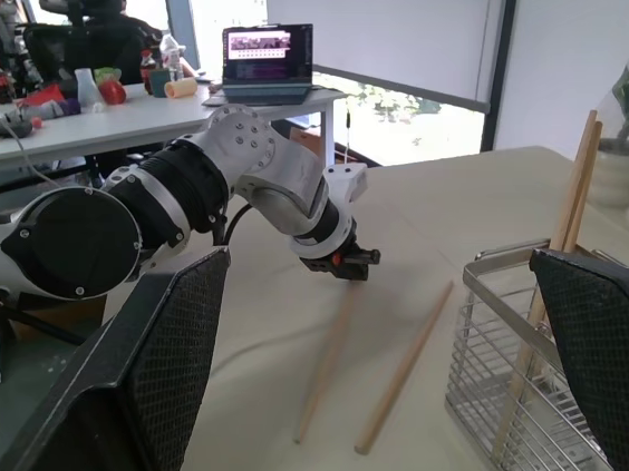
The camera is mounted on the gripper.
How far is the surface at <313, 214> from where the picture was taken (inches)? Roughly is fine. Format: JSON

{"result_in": 15}

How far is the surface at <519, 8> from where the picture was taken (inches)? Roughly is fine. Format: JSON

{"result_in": 42}

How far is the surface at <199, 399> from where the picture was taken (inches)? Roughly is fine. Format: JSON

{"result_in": 3}

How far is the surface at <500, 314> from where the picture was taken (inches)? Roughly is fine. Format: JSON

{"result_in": 9}

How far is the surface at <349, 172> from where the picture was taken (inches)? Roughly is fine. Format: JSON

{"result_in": 19}

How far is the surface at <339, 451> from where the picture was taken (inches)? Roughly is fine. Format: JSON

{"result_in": 12}

